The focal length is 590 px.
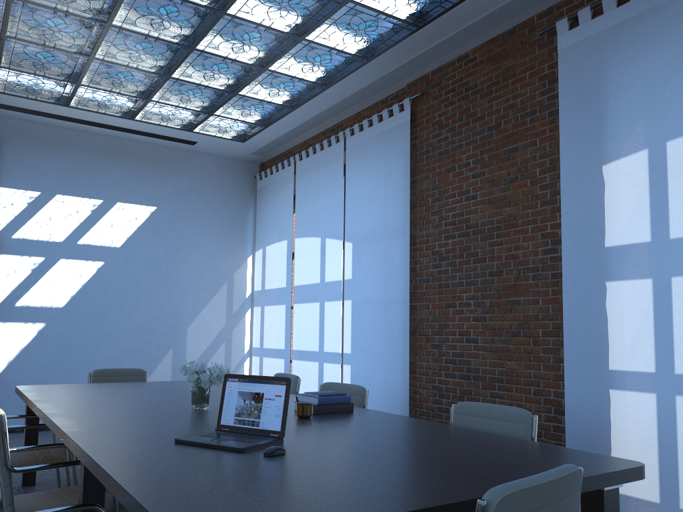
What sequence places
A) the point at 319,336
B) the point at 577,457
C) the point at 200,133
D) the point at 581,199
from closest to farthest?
the point at 577,457
the point at 581,199
the point at 319,336
the point at 200,133

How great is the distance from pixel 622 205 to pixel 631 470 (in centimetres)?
248

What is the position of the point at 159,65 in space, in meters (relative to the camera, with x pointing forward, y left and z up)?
(6.09, 1.87, 2.20)

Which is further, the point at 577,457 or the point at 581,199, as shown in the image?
the point at 581,199

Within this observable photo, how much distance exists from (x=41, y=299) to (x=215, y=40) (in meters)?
4.24

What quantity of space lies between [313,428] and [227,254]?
640 centimetres

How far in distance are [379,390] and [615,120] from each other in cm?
351

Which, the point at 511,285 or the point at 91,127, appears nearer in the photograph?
the point at 511,285

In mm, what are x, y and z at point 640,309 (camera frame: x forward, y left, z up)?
(3987, -2018, -203)

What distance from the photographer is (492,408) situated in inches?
125

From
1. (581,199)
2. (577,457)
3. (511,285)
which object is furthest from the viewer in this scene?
(511,285)

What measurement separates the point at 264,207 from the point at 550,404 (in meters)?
5.65

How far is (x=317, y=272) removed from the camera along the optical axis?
7.61 metres

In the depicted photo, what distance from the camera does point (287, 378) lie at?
8.72 feet

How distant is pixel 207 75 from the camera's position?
630 cm

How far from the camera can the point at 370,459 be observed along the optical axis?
7.45ft

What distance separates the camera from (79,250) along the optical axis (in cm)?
794

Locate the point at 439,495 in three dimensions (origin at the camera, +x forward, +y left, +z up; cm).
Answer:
(177, -29, -65)

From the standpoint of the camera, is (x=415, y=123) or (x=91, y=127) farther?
(x=91, y=127)

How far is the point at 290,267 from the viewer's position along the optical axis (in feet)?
27.0

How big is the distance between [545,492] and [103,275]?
24.9 ft

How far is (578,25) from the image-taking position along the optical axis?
4.63 meters

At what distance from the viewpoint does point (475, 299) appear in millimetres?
5360
